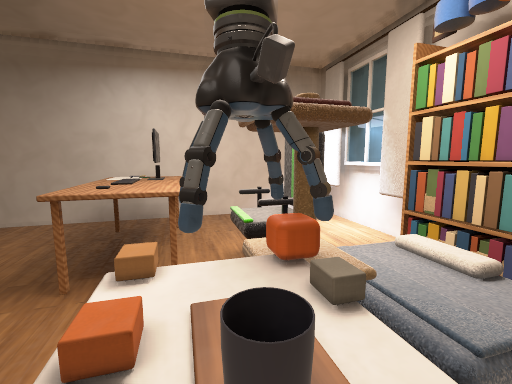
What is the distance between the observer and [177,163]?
432.8cm

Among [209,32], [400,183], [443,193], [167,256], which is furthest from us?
[209,32]

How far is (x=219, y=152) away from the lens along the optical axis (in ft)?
14.765

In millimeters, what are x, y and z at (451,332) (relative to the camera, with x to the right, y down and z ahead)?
(656, 471, 861)

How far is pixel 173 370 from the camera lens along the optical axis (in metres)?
0.360

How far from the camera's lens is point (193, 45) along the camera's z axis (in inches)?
151.18

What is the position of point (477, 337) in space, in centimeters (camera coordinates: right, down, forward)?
(71.7, 47.1, 83.1)

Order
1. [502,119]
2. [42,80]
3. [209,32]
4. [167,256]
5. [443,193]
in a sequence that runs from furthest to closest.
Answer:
[42,80] → [209,32] → [167,256] → [443,193] → [502,119]

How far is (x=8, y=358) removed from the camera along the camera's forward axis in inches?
50.85

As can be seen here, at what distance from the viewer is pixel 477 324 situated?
89.6 cm

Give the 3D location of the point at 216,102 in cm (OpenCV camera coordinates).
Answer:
(-3.5, -7.9, 22.7)

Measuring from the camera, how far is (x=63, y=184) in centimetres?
390.7

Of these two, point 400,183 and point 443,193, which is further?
point 400,183

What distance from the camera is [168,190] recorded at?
201.3cm

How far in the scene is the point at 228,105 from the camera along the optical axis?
0.230 meters

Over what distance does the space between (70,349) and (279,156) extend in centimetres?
37.1

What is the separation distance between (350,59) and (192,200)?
4.604m

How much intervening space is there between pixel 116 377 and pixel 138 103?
172.70 inches

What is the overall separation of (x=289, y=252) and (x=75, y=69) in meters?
4.553

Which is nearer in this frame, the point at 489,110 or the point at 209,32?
the point at 489,110

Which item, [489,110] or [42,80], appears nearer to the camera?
[489,110]

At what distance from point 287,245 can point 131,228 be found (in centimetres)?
355.7

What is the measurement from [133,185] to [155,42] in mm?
2527
